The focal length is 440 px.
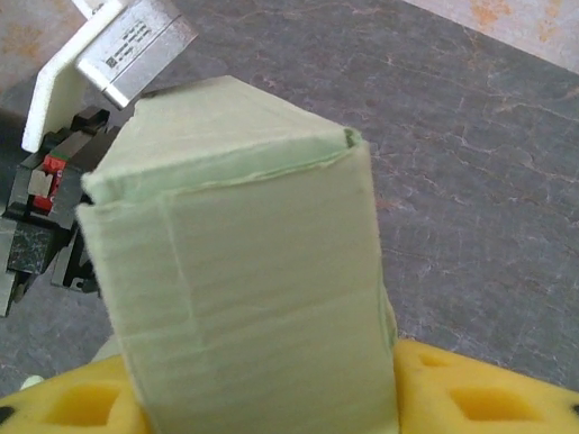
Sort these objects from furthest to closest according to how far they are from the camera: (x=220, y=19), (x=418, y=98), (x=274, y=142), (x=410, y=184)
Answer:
1. (x=220, y=19)
2. (x=418, y=98)
3. (x=410, y=184)
4. (x=274, y=142)

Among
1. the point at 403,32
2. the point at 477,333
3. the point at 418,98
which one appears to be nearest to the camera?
the point at 477,333

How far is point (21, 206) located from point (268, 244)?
0.127m

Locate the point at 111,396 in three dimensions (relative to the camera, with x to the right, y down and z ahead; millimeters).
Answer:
(-29, 29, 73)

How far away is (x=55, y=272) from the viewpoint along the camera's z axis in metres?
0.187

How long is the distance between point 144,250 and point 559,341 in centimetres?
32.1

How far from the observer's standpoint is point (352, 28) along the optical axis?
1.765ft

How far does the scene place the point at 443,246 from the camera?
350 millimetres

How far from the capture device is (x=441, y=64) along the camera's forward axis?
472mm

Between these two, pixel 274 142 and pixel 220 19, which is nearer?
pixel 274 142

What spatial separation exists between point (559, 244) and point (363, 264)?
1.079 feet

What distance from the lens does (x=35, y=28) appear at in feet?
1.999

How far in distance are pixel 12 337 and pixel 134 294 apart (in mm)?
390

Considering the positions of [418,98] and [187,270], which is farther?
[418,98]

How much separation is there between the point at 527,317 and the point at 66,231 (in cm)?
29.6

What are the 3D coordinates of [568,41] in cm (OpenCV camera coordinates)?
(27.3, -17.2, 41.7)

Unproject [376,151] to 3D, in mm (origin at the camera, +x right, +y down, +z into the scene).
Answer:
(83, -63, 418)

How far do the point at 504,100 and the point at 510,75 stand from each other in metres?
0.039

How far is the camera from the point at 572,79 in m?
0.426

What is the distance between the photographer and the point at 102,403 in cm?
7.4

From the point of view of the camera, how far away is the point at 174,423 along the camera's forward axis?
0.227 ft

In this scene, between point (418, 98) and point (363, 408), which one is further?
point (418, 98)

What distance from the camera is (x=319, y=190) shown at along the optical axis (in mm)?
63
